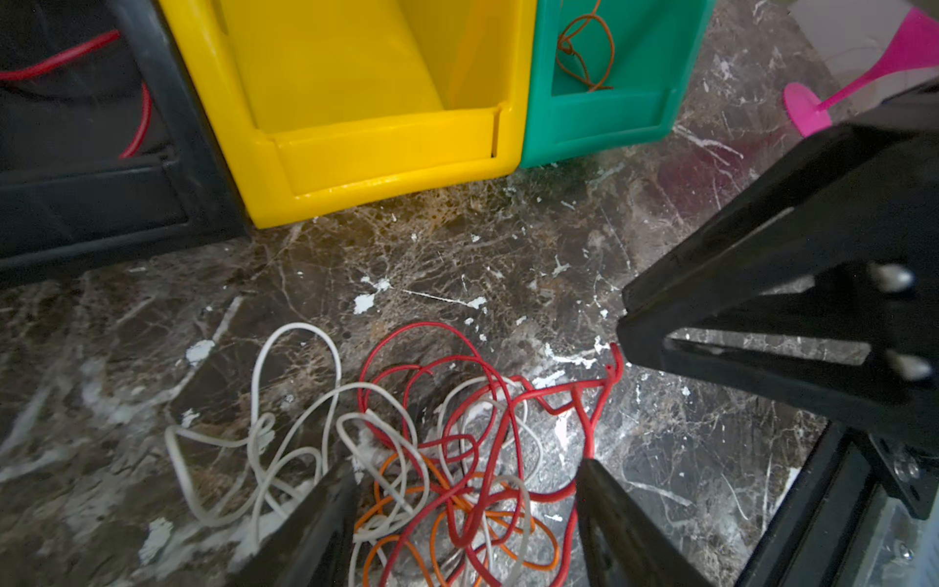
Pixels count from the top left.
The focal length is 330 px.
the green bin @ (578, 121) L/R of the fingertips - right
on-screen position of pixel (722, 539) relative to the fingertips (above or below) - below
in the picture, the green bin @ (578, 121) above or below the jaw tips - above
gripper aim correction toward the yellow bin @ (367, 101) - 53 mm left, 94 mm up
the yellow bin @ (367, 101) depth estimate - 177 mm
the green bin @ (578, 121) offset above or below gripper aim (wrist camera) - 85 mm up
